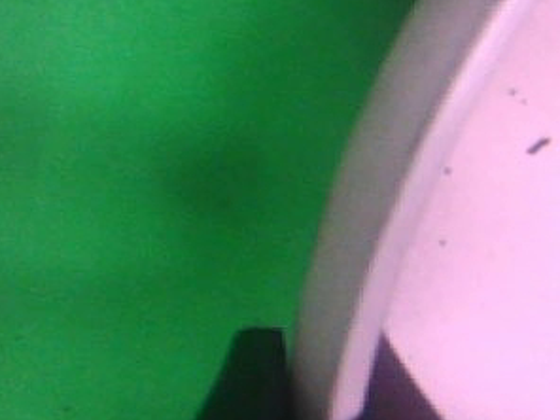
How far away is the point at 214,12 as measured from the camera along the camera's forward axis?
0.555 feet

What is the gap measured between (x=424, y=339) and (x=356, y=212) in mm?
33

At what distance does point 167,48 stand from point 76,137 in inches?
0.88

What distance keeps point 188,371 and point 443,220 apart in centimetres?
9.2

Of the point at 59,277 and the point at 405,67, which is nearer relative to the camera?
the point at 405,67

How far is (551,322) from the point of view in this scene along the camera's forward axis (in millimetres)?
131

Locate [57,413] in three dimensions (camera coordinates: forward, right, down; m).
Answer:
(0.182, -0.042, 0.038)

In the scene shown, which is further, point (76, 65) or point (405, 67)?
point (76, 65)

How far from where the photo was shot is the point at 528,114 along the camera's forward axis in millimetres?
117

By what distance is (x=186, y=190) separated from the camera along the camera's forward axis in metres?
0.178

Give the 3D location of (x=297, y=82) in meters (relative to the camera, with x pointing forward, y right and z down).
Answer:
(0.183, 0.004, -0.025)

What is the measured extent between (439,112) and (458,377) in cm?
5.1

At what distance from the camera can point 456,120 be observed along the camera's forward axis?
0.084 m

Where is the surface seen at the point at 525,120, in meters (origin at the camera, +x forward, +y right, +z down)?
(0.117, 0.031, -0.011)

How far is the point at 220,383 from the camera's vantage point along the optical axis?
0.326 ft

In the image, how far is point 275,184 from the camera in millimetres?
188

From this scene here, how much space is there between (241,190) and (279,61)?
26 millimetres

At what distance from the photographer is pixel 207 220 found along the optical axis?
0.183 metres

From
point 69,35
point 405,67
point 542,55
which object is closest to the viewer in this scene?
point 405,67

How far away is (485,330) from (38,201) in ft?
0.268

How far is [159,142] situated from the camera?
0.173 m

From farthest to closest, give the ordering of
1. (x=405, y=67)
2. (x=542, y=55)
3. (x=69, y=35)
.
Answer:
(x=69, y=35) → (x=542, y=55) → (x=405, y=67)

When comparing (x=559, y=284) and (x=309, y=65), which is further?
(x=309, y=65)
